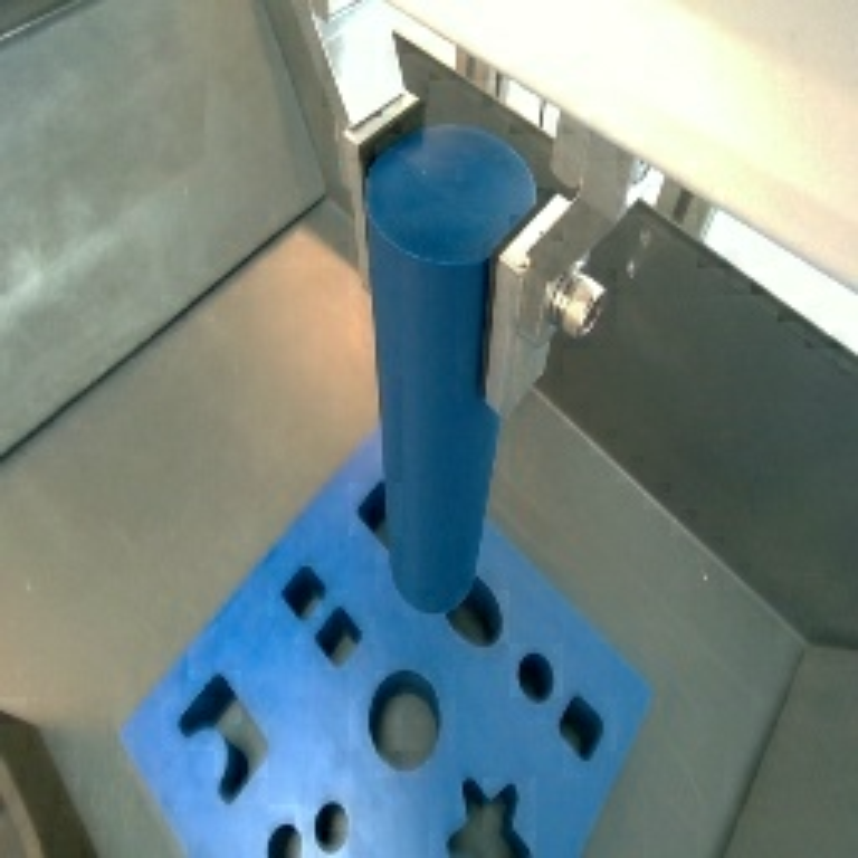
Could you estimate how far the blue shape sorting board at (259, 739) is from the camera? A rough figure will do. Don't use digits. thirty-four centimetres
